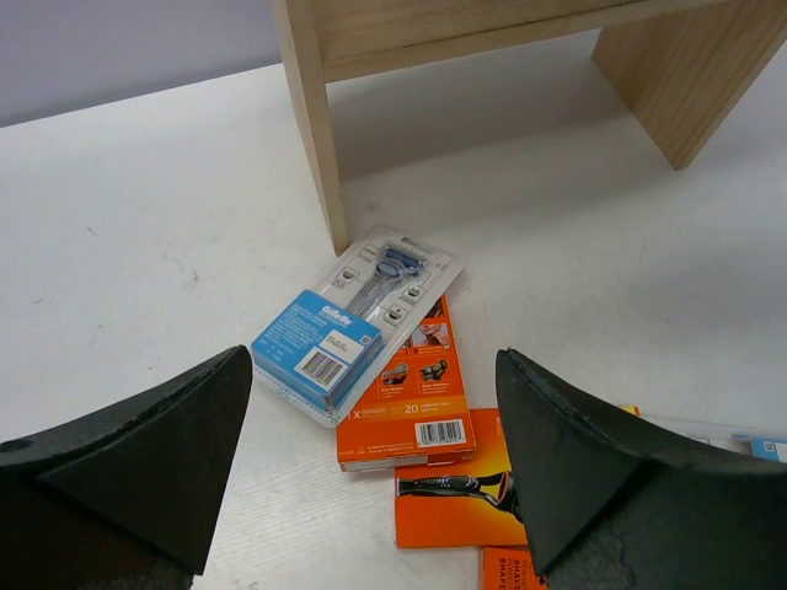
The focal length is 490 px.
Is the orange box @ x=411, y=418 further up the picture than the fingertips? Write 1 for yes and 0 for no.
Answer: 0
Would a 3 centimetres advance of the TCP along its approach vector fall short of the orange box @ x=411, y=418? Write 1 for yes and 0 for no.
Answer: 1
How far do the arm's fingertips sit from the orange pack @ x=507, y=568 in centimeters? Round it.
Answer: 26 centimetres
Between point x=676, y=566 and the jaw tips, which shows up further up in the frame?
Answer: the jaw tips
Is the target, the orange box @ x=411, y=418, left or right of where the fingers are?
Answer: right
